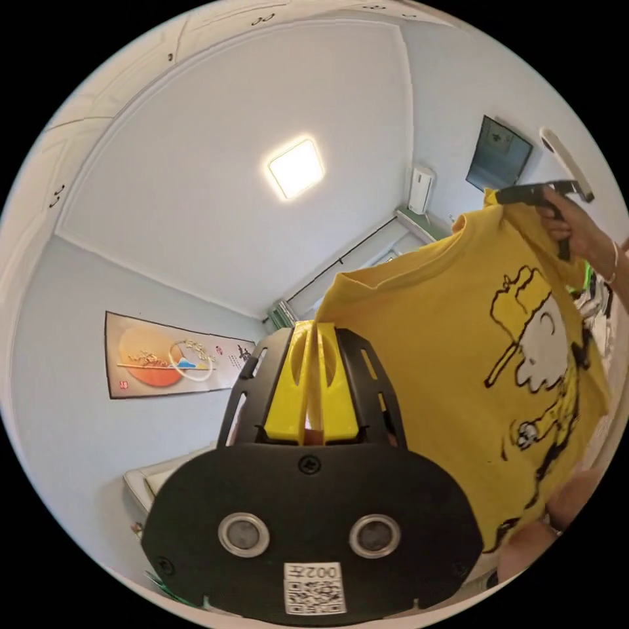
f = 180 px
(1) What's the distance to the spot at pixel (268, 466) from the camera position, in m? A rough figure will do.
Solution: 0.04
(2) The spot at pixel (278, 473) is how far from the camera, in m? A rough figure will do.
Solution: 0.04
